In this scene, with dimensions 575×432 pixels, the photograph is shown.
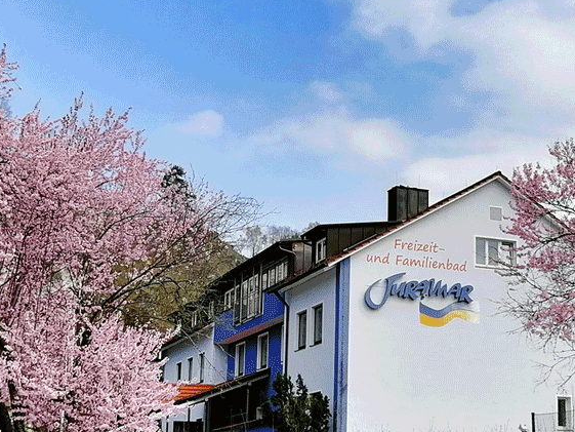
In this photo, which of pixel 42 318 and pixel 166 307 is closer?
pixel 42 318

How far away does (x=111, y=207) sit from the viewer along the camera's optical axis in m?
15.9

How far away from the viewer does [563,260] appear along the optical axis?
40.0ft

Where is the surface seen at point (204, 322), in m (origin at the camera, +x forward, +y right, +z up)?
(31.11, -2.46, -3.21)

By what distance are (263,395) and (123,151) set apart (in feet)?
87.1

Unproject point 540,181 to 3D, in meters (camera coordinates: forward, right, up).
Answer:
(12.56, 3.18, 0.44)

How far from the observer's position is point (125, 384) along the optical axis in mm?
14820

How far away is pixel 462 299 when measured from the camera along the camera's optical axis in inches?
1390

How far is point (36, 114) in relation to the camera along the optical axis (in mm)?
14805

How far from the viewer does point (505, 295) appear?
34.6 meters

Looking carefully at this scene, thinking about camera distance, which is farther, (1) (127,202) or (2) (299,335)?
(2) (299,335)

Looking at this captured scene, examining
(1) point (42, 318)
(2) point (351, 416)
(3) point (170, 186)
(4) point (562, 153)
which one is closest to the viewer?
(4) point (562, 153)

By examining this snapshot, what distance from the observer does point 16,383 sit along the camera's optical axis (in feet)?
45.7

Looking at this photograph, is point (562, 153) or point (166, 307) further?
point (166, 307)

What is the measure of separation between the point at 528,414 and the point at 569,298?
77.9ft

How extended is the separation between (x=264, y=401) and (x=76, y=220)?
85.2ft

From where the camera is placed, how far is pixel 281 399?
3556 centimetres

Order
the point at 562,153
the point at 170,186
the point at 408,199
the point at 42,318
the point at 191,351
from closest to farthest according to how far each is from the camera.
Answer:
the point at 562,153 < the point at 42,318 < the point at 170,186 < the point at 408,199 < the point at 191,351

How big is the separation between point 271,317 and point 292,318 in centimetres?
267

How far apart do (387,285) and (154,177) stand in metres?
18.3

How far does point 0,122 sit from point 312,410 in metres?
21.6

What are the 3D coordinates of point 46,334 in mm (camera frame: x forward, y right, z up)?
(14689, -3325, -1651)

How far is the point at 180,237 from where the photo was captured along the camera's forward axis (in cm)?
1994
